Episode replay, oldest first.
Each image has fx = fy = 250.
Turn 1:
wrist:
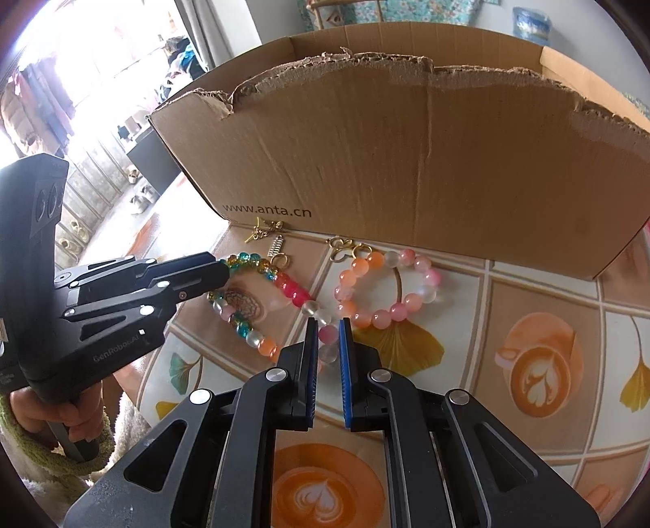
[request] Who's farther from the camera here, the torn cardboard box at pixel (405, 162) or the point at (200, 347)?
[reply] point at (200, 347)
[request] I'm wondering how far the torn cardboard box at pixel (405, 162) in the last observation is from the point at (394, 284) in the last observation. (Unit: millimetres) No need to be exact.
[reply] 66
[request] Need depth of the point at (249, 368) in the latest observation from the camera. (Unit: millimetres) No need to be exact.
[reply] 124
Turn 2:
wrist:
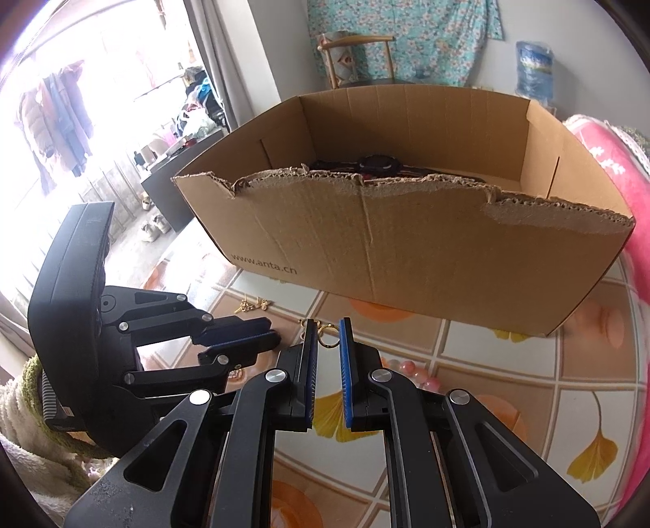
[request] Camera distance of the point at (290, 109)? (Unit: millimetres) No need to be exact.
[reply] 267
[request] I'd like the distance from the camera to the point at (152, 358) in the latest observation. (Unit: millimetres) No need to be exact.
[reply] 193
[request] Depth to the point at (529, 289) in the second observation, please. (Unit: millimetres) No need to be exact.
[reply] 110
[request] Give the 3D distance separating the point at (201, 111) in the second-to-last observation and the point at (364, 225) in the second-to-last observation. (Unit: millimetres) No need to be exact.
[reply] 110
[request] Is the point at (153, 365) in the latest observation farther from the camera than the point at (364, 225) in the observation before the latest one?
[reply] Yes.
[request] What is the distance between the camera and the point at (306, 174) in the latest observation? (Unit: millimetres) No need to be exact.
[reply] 113
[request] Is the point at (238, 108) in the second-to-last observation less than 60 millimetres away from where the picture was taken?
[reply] No.
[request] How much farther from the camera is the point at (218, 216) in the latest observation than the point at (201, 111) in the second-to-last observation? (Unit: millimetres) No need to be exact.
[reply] 80
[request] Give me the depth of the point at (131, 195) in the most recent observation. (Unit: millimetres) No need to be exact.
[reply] 1714
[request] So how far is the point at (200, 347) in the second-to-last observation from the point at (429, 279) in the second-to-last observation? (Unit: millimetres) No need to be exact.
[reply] 142
